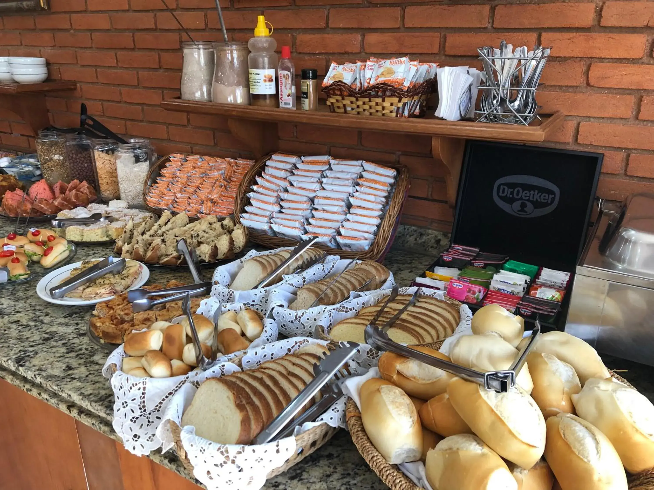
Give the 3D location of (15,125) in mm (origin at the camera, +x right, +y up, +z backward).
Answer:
(-1703, 655, -2709)

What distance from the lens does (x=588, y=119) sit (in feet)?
4.09

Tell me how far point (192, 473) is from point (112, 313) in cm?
50

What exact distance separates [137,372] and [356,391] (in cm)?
39

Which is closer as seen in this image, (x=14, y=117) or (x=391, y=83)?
(x=391, y=83)

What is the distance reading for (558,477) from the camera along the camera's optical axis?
1.98ft

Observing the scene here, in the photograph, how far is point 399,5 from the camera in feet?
4.62

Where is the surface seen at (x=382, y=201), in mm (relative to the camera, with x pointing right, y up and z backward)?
(161, 125, -1429)

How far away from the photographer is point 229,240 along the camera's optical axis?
1466mm

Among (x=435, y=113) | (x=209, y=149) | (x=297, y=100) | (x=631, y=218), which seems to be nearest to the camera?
(x=631, y=218)

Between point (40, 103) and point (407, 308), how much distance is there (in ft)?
7.52

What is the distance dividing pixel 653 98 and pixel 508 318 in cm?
76

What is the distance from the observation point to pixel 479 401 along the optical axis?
0.61 metres

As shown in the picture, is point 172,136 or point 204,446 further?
point 172,136

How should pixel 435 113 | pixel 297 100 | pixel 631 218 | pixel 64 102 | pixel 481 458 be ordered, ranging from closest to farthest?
pixel 481 458 < pixel 631 218 < pixel 435 113 < pixel 297 100 < pixel 64 102

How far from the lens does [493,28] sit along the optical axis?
1296 millimetres

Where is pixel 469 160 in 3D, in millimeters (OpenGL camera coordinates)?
(398, 236, -1383)

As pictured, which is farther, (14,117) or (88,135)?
(14,117)

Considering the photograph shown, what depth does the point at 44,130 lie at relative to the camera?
2.12 metres

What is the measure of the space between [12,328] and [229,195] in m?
0.78

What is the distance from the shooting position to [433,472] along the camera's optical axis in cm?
62

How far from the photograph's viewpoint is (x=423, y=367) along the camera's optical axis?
28.9 inches

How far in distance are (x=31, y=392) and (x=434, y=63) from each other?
4.12 ft
